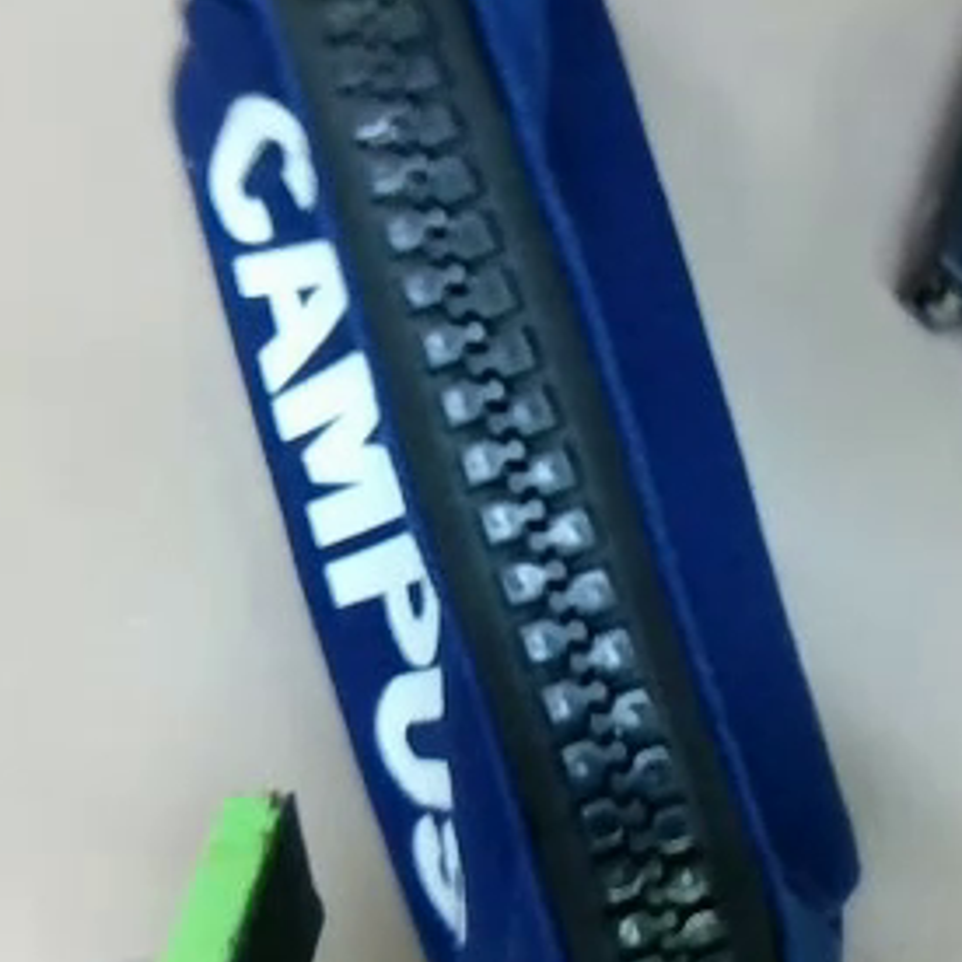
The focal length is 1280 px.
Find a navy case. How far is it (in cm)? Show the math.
Location: (694, 463)
Endpoints: (286, 518), (728, 412)
Apparent span = √((728 - 286)² + (518 - 412)²) = 455 px
Physical span ≈ 8.3 cm
Depth = focal length · physical span / apparent span = 1280 · 8.3 / 455 = 23.3 cm
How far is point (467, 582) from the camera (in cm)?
15.7
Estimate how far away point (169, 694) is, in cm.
23.5
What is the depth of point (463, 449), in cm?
15.7
